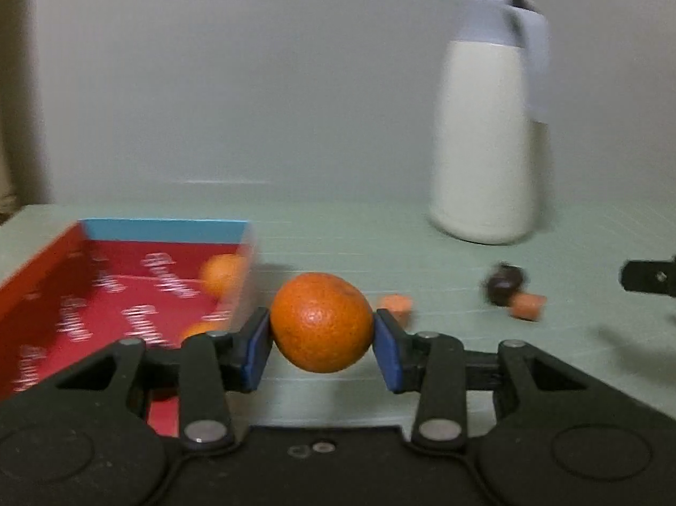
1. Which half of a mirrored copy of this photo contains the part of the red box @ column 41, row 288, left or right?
right
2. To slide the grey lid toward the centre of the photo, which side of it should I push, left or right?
right
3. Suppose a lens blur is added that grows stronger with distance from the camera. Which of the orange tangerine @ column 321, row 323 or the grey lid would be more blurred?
the grey lid
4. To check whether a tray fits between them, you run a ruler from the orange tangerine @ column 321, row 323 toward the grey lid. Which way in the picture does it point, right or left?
right
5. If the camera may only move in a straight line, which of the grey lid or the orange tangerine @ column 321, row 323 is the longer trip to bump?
the grey lid
